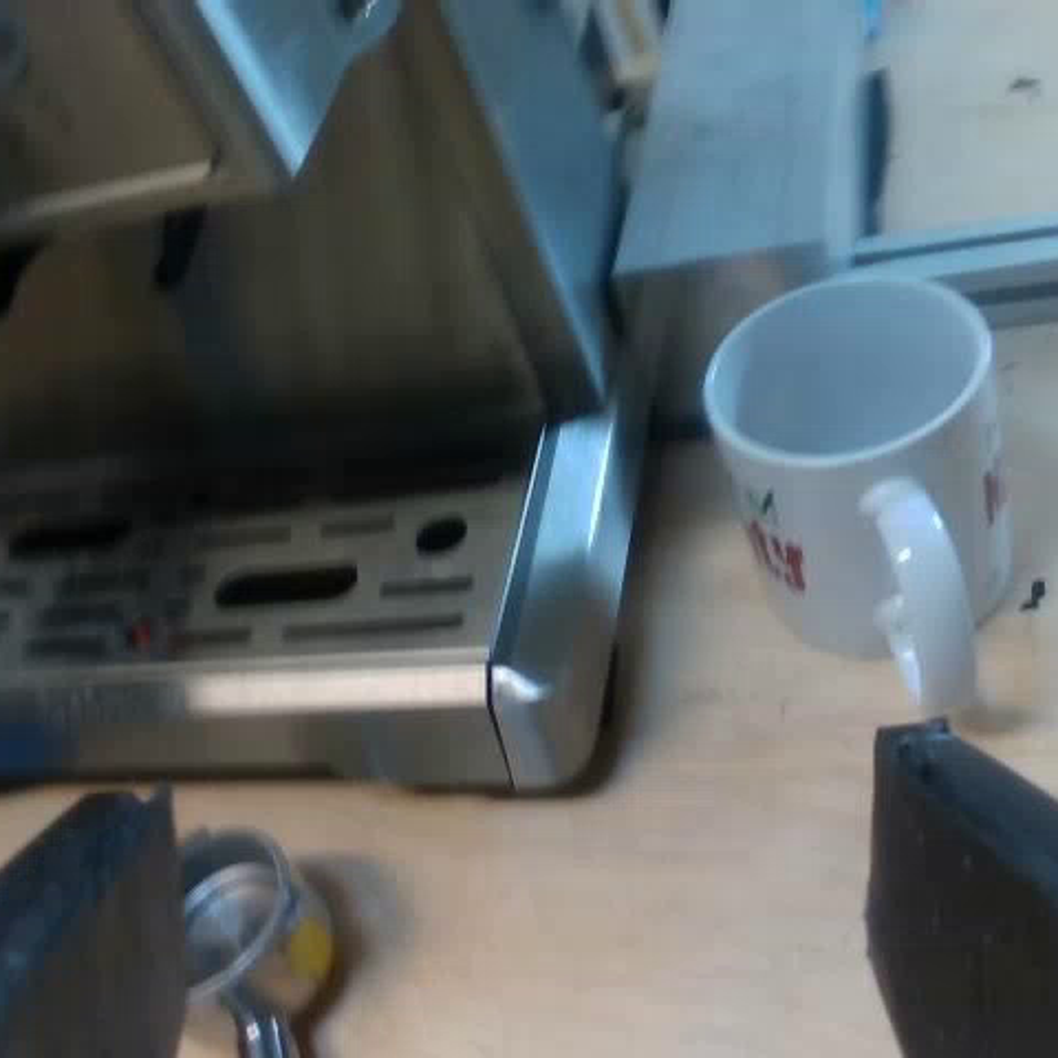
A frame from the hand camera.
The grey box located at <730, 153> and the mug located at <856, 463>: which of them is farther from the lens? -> the grey box
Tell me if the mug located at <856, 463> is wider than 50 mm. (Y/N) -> Y
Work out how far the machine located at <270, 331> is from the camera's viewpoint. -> 481 mm
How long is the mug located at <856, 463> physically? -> 120 mm
